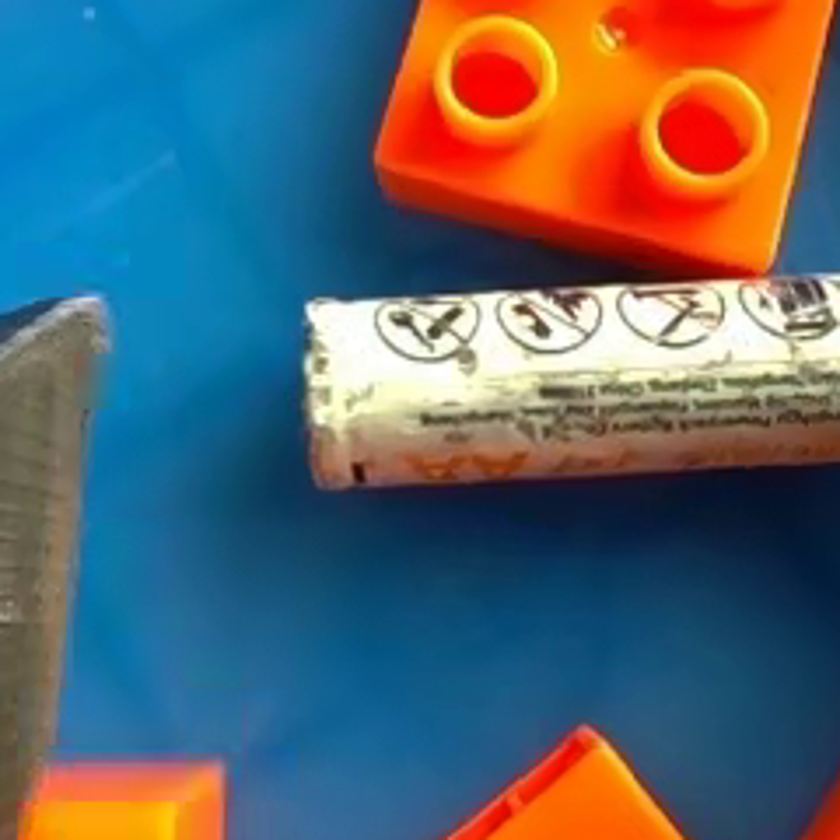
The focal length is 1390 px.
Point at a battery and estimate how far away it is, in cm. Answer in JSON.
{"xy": [638, 379], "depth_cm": 10.0}
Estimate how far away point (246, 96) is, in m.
0.12
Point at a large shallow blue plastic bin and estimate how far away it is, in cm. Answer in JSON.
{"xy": [78, 50], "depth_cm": 12.3}
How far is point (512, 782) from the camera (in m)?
0.10
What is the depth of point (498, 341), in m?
0.10
